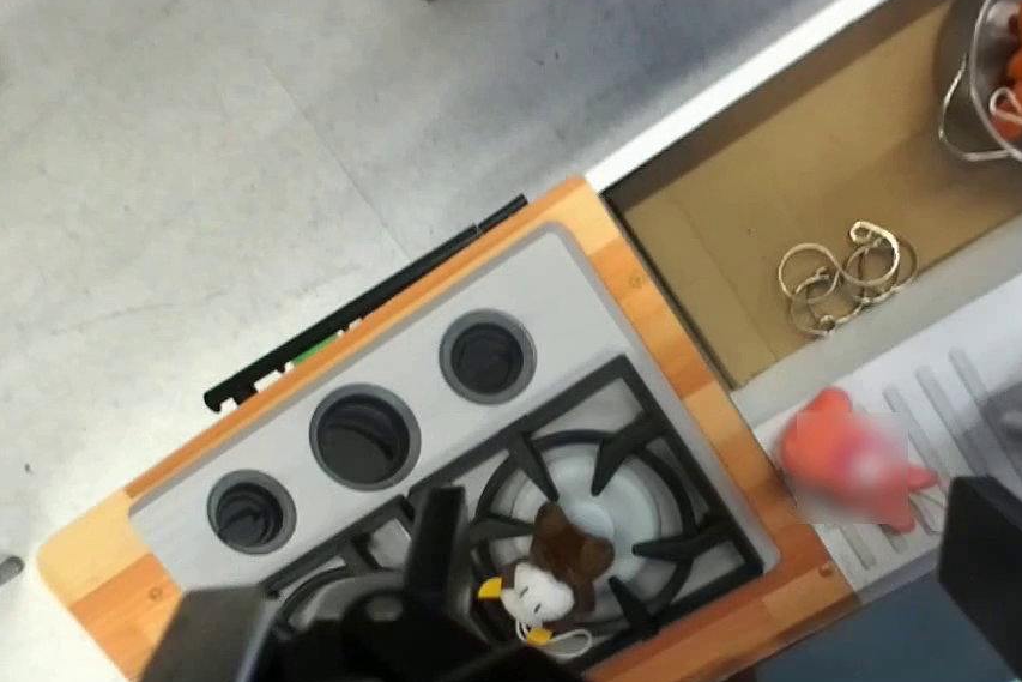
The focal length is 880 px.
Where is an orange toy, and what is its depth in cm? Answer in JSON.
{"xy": [845, 459], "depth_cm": 43.3}
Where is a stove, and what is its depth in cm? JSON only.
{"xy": [503, 397], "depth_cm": 44.4}
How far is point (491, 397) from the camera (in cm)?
44.4
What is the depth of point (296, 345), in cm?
52.1
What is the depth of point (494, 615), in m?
0.465
